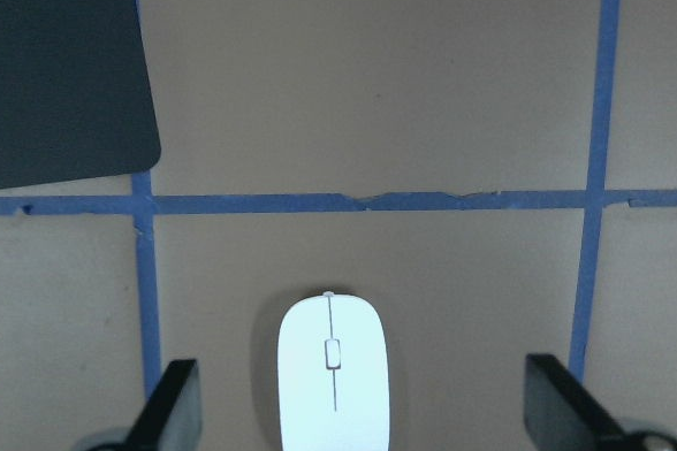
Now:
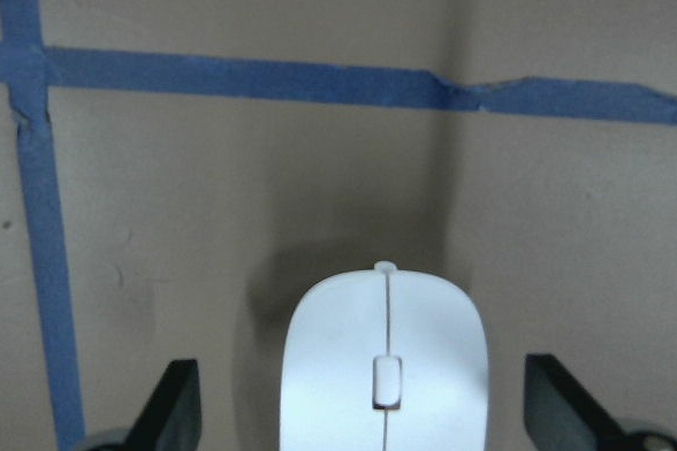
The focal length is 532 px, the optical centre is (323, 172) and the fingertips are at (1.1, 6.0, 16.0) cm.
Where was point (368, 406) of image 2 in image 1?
[323, 368]
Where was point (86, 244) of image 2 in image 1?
[170, 296]
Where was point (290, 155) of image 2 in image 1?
[276, 240]
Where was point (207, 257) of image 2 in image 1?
[235, 297]
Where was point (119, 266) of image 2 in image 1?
[186, 307]
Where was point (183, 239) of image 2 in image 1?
[222, 289]
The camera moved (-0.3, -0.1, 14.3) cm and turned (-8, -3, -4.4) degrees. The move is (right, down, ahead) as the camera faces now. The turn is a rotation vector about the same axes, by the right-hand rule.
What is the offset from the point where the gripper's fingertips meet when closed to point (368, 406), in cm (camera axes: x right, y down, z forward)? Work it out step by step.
Same point in image 1: (323, 368)
Lens distortion: small
Corrected for the turn = (323, 368) rotated by (8, 3, 4.4) degrees = (339, 288)
Parallax in y = 288 - 406 = -118 px
Pixels from centre = 288 - 172 = 116 px
Depth = (focal length * move down - pixels from centre * move ahead) / parallax = (532 * (-0.1) - 116 * 14.3) / (-118) = (-53.2 - 1658.8) / (-118) = -1712 / (-118) = 14.5 cm
Right of the camera = (x - centre x) * depth / focal length = (368 - 323) * 14.5 / 532 = 1.2 cm
Down from the camera = (y - centre y) * depth / focal length = (406 - 172) * 14.5 / 532 = 6.4 cm
Offset = (right, down, depth) - fingertips = (1.2, 6.4, 14.5) - (1.1, 6.0, 16.0) = (0.1, 0.4, -1.5) cm
Would closing now pinch that exact spot? yes
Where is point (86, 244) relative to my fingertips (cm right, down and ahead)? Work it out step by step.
Same point in image 1: (170, 296)
Lens distortion: small
Corrected for the turn = (170, 296) rotated by (8, 3, 4.4) degrees = (197, 208)
Parallax in x = 197 - 86 = 111 px
Pixels from centre = 197 - 323 = -126 px
Depth = (focal length * move right - pixels from centre * move ahead) / parallax = (532 * (-0.3) - (-126) * 14.3) / 111 = (-159.6 - (-1801.8)) / 111 = 1642.2 / 111 = 14.8 cm
Right of the camera = (x - centre x) * depth / focal length = (86 - 323) * 14.8 / 532 = -6.6 cm
Down from the camera = (y - centre y) * depth / focal length = (244 - 172) * 14.8 / 532 = 2.0 cm
Offset = (right, down, depth) - fingertips = (-6.6, 2.0, 14.8) - (1.1, 6.0, 16.0) = (-7.7, -4.0, -1.2) cm
Would closing now pinch that exact spot? no
